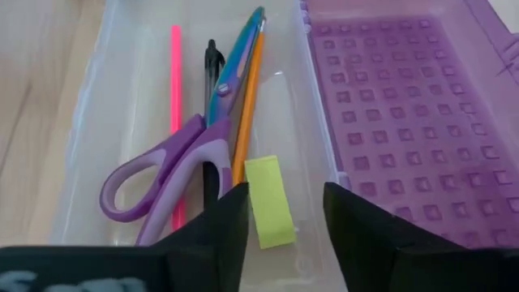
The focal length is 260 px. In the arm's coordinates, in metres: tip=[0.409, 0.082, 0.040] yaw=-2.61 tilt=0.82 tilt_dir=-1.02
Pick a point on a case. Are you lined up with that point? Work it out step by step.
Case: at (122, 106)
Spot straight below the gripper: (281, 214)
Gap right in the image ≈ -0.105 m
Gap up in the image ≈ 0.071 m
Image right, in the arm's axes = (cos(yaw), sin(yaw)) = (cos(-2.61), sin(-2.61)) = (-0.862, -0.507)
Image up, in the arm's axes = (-sin(yaw), cos(yaw)) = (0.507, -0.862)
Move = gap right × image right + gap up × image up = -0.105 × (-0.862, -0.507) + 0.071 × (0.507, -0.862) = (0.127, -0.008) m
Target = tip + move = (0.409, 0.082) + (0.127, -0.008) = (0.536, 0.074) m
Length of the move = √(0.127² + (-0.008)²) = 0.127 m
Lined up (within 0.02 m)? 0.127 ≥ 0.02, so no
